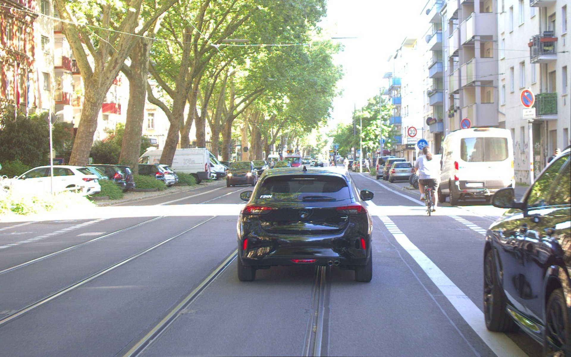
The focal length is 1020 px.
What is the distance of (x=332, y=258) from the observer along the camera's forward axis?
469 inches

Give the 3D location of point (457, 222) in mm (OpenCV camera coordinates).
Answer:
(4230, 1143, 24788)

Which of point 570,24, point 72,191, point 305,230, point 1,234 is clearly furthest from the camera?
point 570,24

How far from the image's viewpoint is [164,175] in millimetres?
55241

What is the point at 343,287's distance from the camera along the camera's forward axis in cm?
1235

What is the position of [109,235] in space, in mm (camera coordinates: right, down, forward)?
(-3651, 1254, 21347)

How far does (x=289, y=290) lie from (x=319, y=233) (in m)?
0.76

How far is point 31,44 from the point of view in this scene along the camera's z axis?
7139 centimetres

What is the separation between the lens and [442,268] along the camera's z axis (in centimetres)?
1483

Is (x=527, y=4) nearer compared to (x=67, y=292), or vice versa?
(x=67, y=292)

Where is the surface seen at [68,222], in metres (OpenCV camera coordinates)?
(-5.61, 1.24, 26.58)

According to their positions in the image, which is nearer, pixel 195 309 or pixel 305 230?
pixel 195 309

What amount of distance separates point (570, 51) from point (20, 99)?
3764 centimetres

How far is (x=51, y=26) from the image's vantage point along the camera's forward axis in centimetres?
7691

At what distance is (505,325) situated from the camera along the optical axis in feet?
29.5

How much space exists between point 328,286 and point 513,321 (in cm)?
408

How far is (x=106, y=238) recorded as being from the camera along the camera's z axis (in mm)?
20128

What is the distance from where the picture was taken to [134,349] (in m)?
8.47

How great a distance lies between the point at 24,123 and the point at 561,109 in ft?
103

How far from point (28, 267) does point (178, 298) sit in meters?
4.44

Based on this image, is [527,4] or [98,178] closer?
[98,178]

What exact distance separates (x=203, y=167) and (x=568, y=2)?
30.4 m

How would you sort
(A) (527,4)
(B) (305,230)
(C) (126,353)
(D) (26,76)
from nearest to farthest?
1. (C) (126,353)
2. (B) (305,230)
3. (A) (527,4)
4. (D) (26,76)
